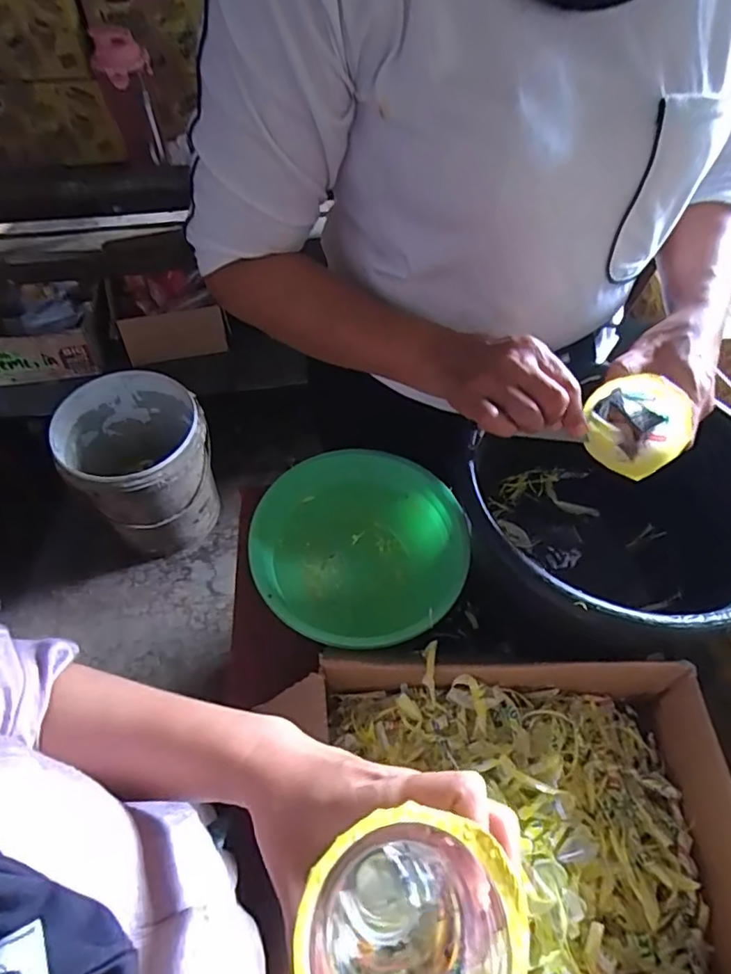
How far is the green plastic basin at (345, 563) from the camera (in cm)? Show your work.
Opposite edges: (246, 547), (470, 547)
Physical size ≈ 25.2 cm
Size in the image = 470 − 246 = 224 px
Focal length ≈ 560 px
Depth = focal length × physical size / size in the image = 560 × 25.2 / 224 = 63.0 cm
